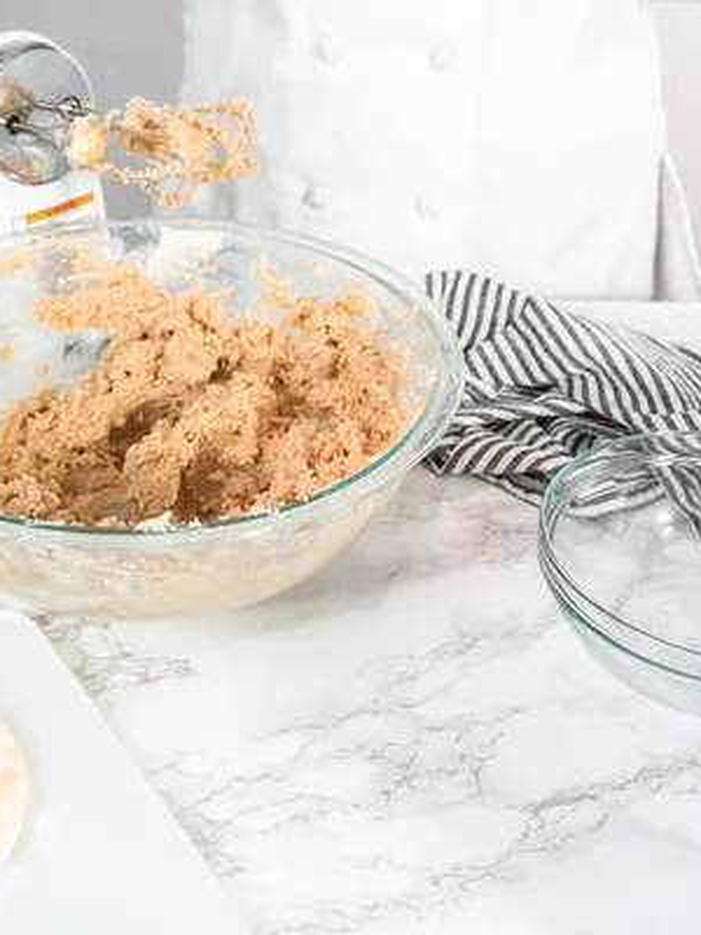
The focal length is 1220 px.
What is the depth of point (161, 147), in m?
0.667
